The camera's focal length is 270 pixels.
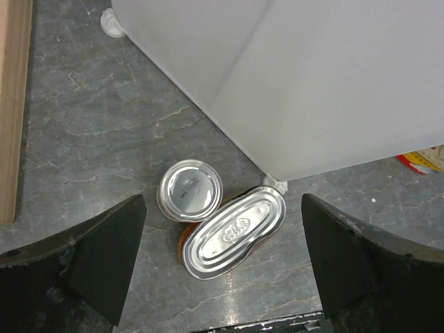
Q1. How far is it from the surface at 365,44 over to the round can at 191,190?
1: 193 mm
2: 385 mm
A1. 1

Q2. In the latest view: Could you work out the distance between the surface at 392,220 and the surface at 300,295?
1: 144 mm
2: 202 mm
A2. 2

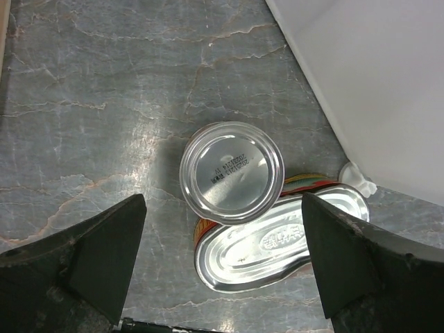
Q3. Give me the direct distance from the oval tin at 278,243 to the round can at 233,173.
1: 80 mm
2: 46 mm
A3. 1

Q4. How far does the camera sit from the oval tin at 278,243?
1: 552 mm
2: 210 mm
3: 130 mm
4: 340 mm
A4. 2

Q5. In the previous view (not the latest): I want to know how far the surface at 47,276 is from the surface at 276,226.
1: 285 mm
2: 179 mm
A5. 1

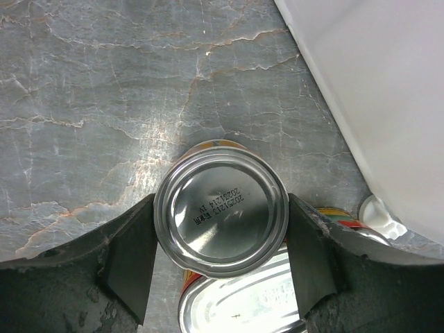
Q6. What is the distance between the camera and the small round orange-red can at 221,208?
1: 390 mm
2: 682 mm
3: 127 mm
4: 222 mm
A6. 3

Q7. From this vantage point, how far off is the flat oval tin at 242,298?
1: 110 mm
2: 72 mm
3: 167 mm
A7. 3

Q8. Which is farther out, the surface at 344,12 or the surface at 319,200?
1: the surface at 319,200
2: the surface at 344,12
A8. 1

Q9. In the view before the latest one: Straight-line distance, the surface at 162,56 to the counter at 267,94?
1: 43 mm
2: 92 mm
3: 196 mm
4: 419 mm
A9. 2

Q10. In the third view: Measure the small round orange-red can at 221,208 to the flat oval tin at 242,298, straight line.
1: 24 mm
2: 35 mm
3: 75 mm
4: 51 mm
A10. 3

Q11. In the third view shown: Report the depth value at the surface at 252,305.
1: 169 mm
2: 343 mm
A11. 1

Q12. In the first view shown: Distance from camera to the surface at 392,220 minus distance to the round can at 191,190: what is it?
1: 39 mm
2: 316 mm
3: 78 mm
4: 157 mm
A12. 4

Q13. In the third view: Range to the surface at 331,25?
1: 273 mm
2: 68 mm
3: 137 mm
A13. 3

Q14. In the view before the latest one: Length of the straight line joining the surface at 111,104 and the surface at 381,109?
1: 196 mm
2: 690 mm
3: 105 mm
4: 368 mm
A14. 1

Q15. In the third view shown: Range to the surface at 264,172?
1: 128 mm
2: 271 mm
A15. 1

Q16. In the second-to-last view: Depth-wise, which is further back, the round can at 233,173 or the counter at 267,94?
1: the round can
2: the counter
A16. 2

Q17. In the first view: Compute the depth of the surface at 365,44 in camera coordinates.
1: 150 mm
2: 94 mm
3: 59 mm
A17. 1

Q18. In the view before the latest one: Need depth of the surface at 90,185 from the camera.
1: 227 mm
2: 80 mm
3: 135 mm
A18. 1

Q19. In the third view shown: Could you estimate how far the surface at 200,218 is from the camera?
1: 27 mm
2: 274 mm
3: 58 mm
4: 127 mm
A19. 4

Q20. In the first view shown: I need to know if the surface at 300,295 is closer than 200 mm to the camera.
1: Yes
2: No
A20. 2

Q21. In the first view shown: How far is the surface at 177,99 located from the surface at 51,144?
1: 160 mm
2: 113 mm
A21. 1

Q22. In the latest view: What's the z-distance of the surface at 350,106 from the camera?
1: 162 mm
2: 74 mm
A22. 1

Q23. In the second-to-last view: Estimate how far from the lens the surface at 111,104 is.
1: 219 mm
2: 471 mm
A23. 1

